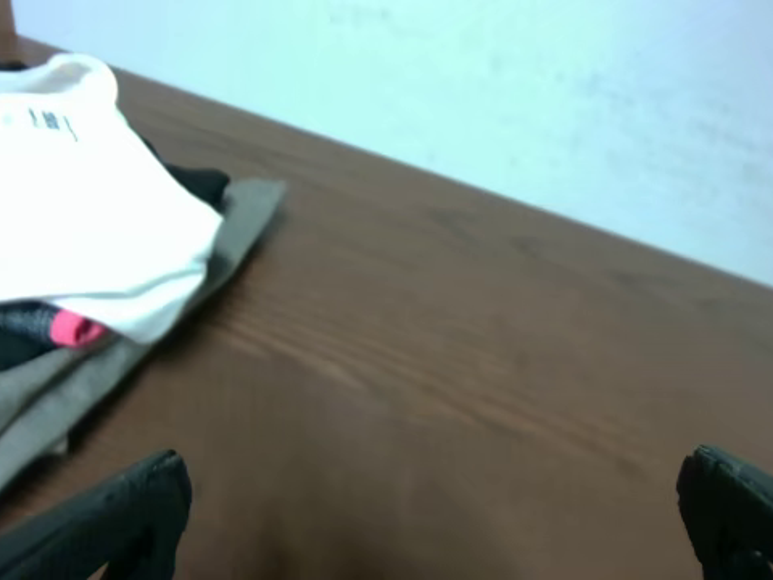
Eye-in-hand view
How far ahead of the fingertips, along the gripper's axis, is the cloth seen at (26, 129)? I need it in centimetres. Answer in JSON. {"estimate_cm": 19.5}
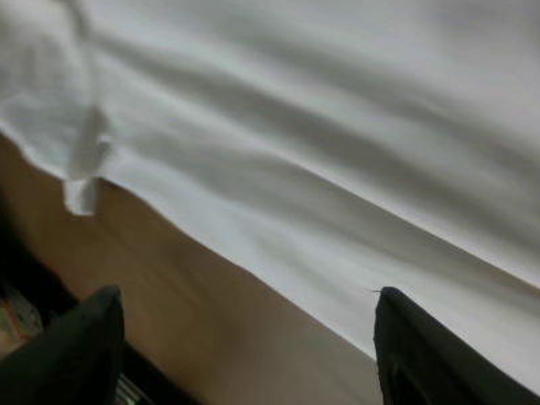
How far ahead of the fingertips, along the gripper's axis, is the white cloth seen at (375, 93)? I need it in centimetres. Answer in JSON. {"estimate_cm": 6.3}
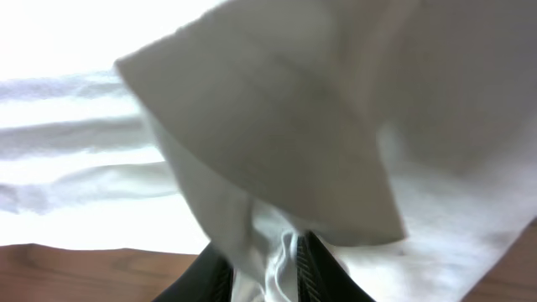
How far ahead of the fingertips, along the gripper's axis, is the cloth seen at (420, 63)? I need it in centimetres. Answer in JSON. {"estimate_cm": 3.0}
